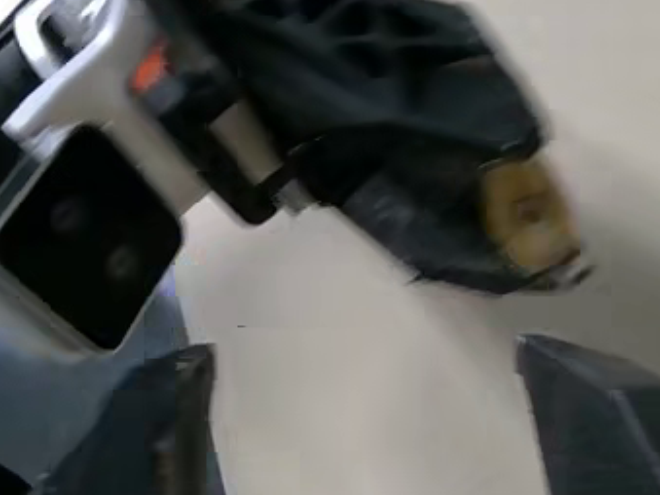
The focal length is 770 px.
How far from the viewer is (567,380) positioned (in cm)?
9.0

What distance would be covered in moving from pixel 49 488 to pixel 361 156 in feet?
0.29

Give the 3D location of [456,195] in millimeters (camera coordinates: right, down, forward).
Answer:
(20, -8, 124)

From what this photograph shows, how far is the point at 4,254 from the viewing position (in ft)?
0.44

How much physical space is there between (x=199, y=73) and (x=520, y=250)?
0.224ft

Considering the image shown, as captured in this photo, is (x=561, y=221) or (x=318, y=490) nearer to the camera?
(x=561, y=221)

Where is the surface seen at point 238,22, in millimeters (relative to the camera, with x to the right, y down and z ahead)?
(-16, -39, 137)

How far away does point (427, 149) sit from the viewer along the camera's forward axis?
0.377ft

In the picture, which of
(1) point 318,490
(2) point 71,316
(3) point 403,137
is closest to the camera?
(3) point 403,137

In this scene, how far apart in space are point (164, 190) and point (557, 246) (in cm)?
8.6

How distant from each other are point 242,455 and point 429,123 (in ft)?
0.78

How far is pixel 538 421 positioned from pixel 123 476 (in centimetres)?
6.0

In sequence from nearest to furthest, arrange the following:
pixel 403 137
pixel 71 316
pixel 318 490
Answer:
pixel 403 137 → pixel 71 316 → pixel 318 490

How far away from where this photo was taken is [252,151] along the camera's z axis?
156 millimetres

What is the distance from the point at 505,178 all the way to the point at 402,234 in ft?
0.09

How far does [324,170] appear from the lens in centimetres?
15.6

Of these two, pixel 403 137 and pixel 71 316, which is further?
pixel 71 316

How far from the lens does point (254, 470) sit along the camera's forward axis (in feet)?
1.01

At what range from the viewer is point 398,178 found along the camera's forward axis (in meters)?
0.14

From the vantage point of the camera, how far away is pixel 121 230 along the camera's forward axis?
0.510ft

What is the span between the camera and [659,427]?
71mm

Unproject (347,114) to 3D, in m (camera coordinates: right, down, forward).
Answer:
(0.003, -0.020, 0.117)
